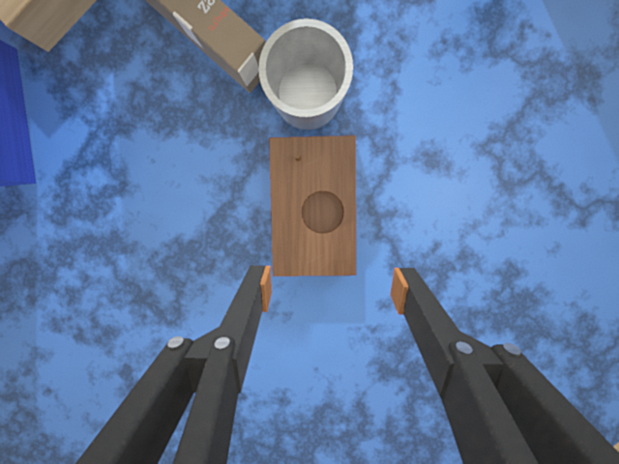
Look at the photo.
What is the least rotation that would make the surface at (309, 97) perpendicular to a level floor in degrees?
90°
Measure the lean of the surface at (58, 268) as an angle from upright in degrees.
90°
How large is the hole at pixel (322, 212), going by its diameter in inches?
1 inch
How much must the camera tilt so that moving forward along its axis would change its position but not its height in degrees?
86°
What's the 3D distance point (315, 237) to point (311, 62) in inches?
5 inches
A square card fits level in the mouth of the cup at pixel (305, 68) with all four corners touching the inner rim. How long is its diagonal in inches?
2 inches
